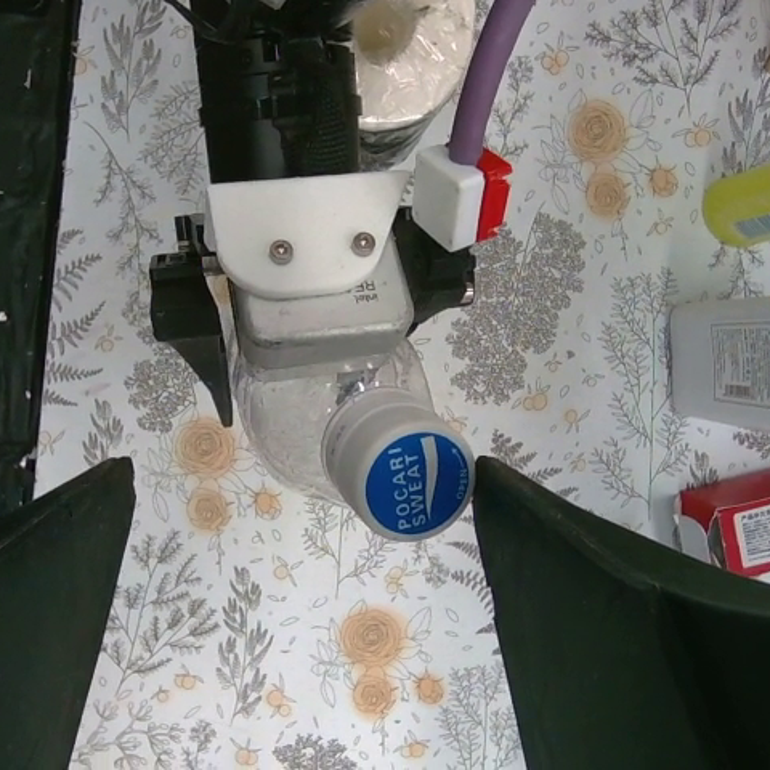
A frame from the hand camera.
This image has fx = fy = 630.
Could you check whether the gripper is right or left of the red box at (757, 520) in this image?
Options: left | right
left
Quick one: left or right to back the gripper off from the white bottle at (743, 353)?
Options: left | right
left
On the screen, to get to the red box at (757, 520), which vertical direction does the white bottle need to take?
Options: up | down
down
